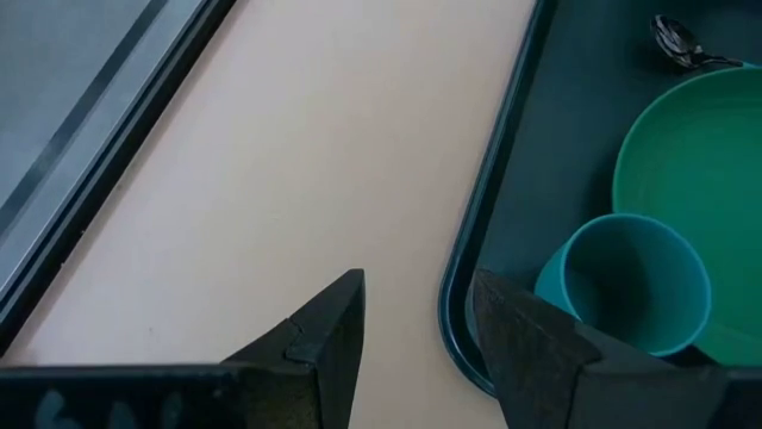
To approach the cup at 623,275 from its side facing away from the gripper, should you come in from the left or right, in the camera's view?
right
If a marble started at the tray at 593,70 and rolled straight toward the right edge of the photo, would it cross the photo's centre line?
no
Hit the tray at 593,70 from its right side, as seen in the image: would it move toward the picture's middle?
yes
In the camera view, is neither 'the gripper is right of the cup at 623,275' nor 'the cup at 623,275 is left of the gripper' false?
no
